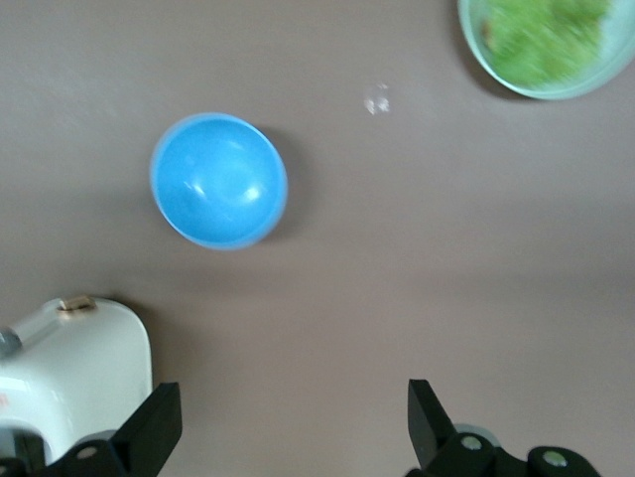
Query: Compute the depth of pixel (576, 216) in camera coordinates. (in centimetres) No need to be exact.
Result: 45
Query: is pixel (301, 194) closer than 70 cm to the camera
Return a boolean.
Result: true
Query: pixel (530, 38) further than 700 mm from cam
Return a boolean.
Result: false
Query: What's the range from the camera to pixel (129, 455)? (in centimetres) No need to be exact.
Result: 11
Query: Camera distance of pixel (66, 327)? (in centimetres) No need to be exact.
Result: 39
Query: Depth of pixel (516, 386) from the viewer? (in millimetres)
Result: 509
